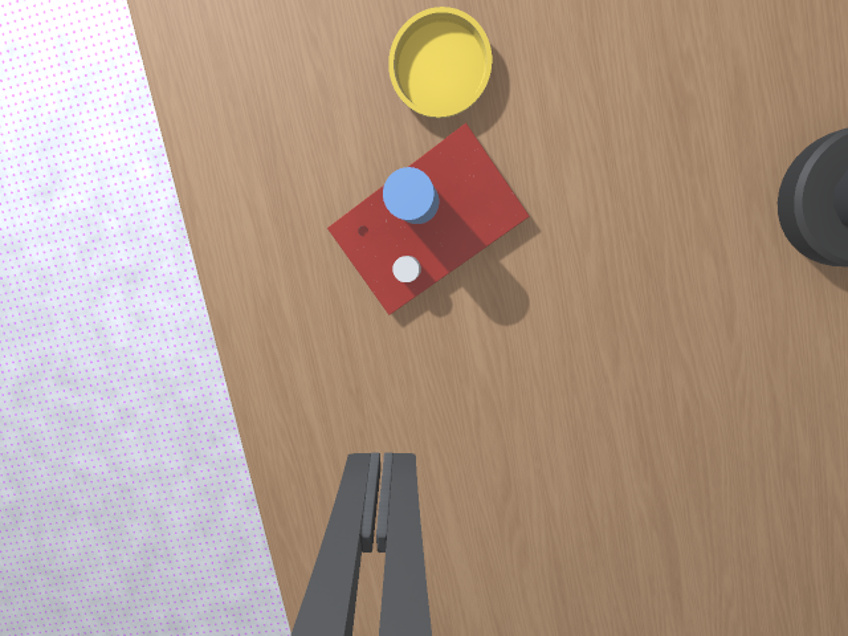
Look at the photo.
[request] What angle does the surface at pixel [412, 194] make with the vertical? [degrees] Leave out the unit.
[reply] 90
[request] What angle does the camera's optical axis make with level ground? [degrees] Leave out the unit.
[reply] 80
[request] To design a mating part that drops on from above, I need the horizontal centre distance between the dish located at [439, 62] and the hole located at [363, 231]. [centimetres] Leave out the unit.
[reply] 12.3
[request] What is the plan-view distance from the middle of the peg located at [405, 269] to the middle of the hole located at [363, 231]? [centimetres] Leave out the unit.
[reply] 4.2
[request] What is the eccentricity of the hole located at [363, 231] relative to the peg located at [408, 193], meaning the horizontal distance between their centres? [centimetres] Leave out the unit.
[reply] 4.4
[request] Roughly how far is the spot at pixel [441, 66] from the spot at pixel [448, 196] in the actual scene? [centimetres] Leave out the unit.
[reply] 8.7
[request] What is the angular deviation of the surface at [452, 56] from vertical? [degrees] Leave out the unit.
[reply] 90
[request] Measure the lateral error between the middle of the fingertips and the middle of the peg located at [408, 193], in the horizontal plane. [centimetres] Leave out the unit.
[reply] 8.8
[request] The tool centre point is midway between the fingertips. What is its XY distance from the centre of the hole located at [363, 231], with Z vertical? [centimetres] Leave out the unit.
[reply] 8.6
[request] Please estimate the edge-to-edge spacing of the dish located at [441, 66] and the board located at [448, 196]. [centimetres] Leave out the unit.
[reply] 0.7
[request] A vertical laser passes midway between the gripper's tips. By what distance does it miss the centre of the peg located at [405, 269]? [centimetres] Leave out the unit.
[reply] 4.6
